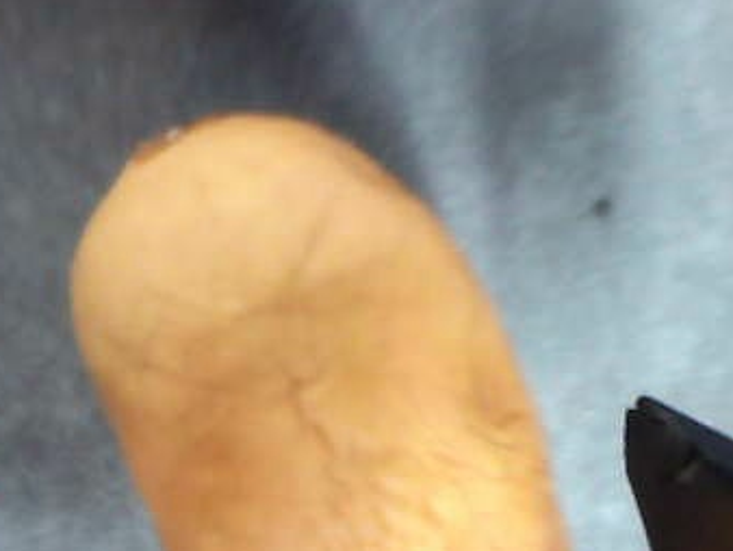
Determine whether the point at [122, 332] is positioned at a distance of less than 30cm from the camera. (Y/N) Y
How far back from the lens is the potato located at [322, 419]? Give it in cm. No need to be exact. ~12cm
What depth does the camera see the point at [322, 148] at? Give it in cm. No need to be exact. ~13cm
